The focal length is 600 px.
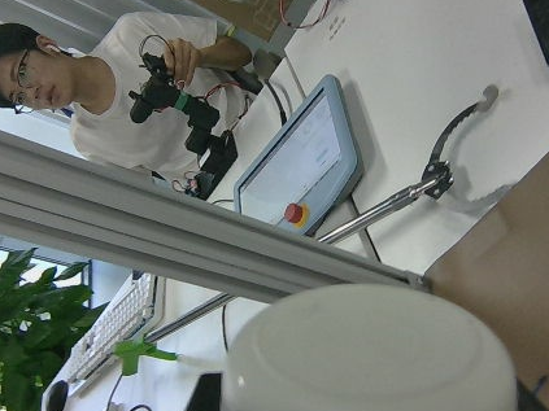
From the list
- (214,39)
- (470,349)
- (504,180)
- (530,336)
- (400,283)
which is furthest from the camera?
(214,39)

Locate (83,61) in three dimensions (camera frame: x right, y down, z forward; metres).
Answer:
(-0.436, -0.330, 1.400)

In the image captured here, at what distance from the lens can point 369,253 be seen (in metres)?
0.781

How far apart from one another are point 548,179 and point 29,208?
0.405 m

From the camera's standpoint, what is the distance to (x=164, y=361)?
3.864 feet

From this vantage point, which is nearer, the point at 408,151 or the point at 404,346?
the point at 404,346

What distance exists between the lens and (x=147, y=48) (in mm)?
1412

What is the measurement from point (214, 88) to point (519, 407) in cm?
126.1

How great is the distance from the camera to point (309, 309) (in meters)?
0.131

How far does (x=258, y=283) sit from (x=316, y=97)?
509 millimetres

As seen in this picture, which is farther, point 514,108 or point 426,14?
point 426,14

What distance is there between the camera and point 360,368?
11.0cm

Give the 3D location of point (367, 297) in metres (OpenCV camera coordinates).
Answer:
(0.021, 0.021, 0.135)

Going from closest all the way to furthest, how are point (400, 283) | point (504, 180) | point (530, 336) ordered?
point (530, 336)
point (400, 283)
point (504, 180)

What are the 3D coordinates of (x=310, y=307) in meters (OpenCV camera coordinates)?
(0.008, 0.022, 0.131)

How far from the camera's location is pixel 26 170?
0.388 meters

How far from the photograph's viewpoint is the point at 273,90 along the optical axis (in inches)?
43.24

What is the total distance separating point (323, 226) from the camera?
865mm

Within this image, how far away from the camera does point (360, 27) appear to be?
3.143 feet

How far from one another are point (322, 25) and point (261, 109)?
0.199m

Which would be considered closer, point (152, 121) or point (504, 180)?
point (504, 180)

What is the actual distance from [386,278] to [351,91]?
0.457 meters

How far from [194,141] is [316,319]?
1090 millimetres
